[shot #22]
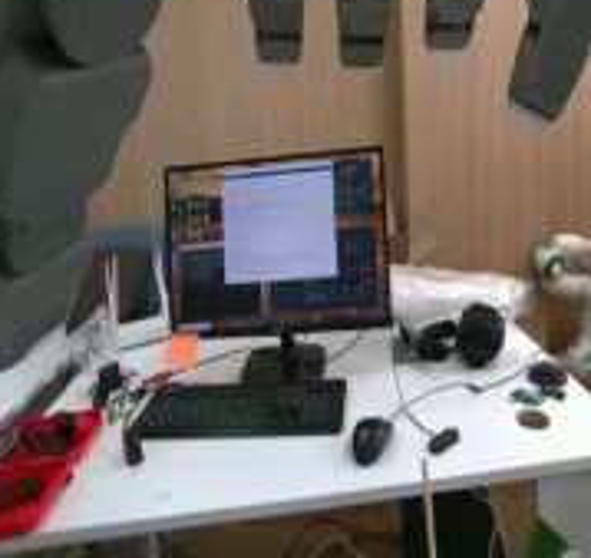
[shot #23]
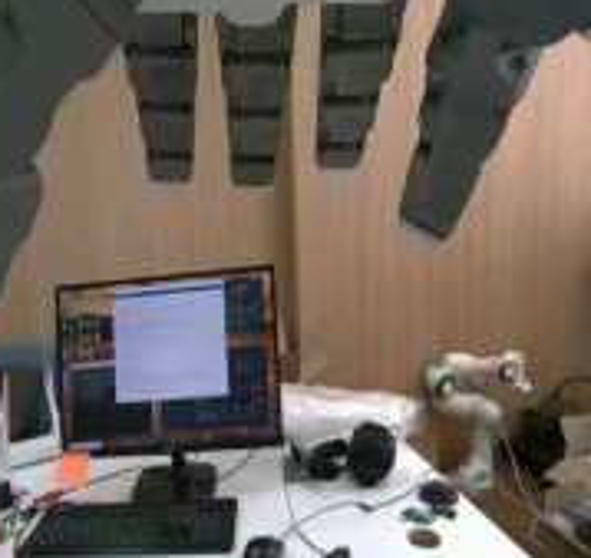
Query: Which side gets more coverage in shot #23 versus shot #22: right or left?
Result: Right.
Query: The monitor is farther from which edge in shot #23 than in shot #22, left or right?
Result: Right.
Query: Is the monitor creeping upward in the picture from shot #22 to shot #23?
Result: No.
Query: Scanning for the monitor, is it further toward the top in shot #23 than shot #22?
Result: No.
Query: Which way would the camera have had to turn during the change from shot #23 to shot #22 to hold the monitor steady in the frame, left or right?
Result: Right.
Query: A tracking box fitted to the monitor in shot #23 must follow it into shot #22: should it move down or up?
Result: Up.
